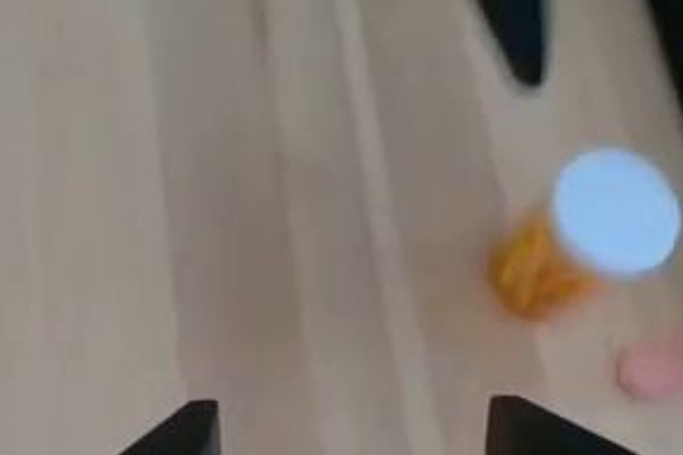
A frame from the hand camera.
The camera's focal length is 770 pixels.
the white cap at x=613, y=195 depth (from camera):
25.7 centimeters
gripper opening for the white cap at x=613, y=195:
4.4 centimeters
